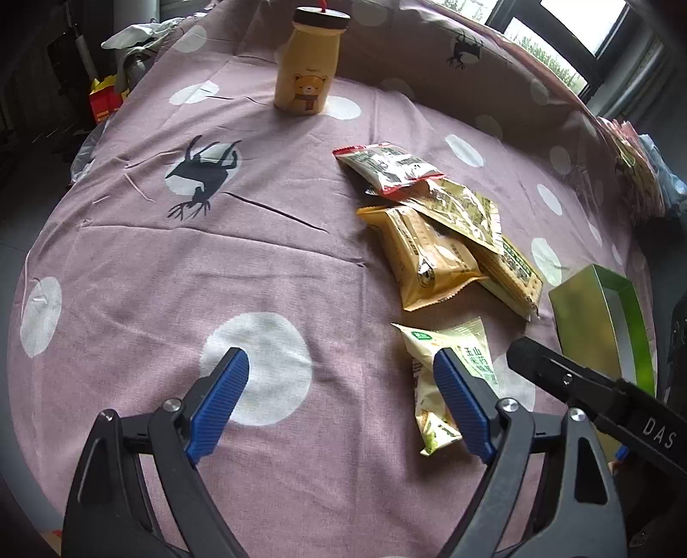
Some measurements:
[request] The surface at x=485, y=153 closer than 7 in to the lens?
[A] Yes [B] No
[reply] [B] No
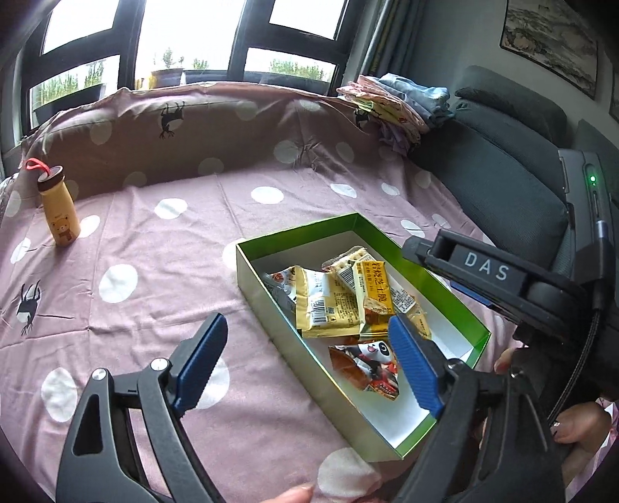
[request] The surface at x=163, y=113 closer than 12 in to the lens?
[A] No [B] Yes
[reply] [A] No
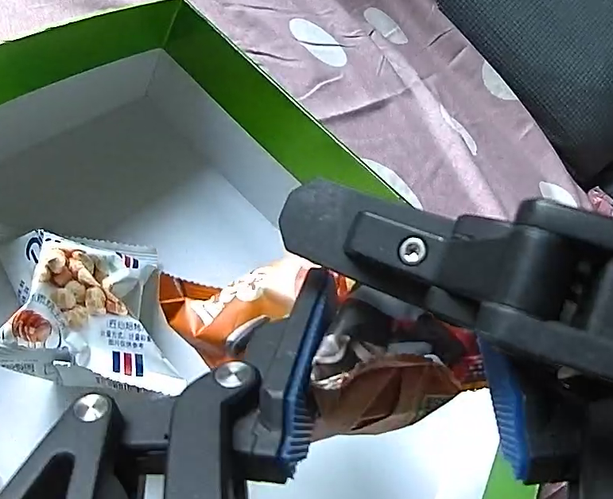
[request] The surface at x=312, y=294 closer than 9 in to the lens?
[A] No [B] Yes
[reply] [B] Yes
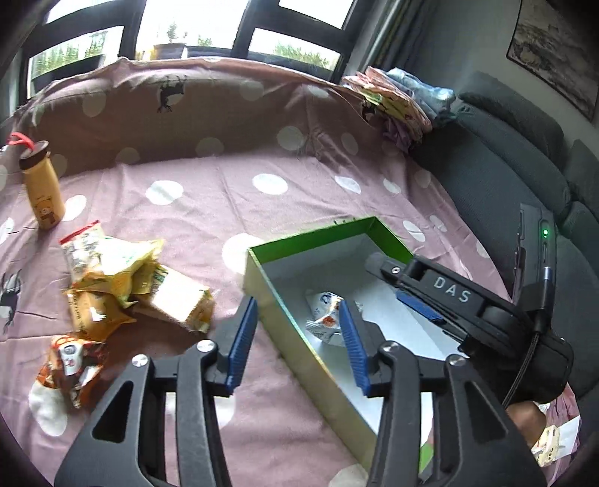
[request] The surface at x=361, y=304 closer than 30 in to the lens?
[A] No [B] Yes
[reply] [B] Yes
